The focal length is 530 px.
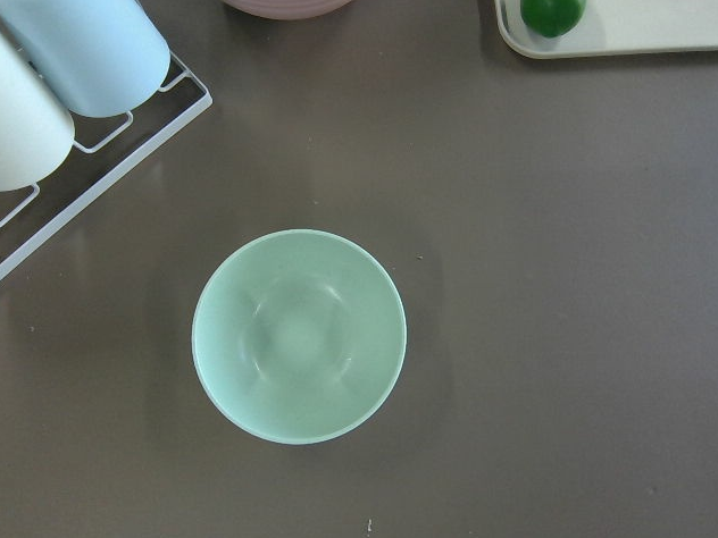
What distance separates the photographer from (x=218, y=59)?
42.9 cm

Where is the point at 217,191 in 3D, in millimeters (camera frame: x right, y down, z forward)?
(-109, -60, 408)

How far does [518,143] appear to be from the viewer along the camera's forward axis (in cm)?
42.2

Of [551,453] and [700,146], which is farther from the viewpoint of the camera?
[700,146]

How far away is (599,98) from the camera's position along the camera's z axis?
1.418ft

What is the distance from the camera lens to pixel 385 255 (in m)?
0.402

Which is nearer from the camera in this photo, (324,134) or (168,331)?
(168,331)

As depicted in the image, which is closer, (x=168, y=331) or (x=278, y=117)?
(x=168, y=331)

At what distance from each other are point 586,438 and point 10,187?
41.1 cm

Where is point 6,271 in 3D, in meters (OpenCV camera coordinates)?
(-0.259, 0.002, 0.387)

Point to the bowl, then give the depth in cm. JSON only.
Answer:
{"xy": [236, 327], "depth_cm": 36.8}

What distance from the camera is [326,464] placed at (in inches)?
14.59

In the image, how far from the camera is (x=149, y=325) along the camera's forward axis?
0.386 m

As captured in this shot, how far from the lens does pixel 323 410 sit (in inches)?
13.95

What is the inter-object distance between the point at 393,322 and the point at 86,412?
0.743ft

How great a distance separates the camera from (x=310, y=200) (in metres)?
0.409

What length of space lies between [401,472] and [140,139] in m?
0.318

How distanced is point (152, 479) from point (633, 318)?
1.205 feet
